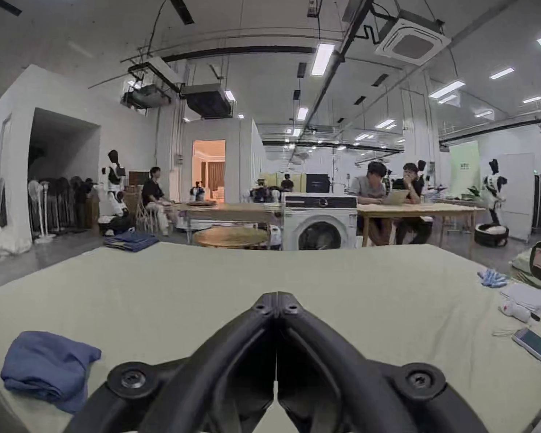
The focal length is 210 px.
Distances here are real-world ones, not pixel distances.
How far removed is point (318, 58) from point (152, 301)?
4407mm

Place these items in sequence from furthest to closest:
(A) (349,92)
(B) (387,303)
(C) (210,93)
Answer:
(A) (349,92), (C) (210,93), (B) (387,303)

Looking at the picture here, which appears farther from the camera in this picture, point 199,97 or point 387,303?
point 199,97

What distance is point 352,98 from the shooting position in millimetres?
8223

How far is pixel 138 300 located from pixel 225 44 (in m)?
6.90

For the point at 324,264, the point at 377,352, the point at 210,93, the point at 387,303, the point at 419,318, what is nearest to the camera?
the point at 377,352

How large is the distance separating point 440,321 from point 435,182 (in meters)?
7.12

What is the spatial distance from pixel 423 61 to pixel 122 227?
615.1cm

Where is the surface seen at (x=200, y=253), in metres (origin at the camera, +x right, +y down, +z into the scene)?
(-0.365, 0.195, 1.035)

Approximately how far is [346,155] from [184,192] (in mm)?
7052

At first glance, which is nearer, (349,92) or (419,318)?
(419,318)

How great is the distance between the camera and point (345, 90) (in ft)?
24.92

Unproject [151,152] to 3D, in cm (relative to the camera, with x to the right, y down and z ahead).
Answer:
(-373.0, -195.4, 560.8)

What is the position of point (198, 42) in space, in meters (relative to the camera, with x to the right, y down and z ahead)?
(-2.212, -5.125, 4.482)

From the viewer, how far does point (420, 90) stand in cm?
498.1

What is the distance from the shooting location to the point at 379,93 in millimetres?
7333

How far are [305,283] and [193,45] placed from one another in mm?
7065

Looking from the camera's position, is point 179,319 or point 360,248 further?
point 360,248

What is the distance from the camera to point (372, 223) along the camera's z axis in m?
2.19

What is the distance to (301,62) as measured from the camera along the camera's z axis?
19.163ft

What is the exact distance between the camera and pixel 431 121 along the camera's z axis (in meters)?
5.12

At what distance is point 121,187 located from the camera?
10.681 feet

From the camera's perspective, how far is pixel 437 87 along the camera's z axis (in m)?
5.13
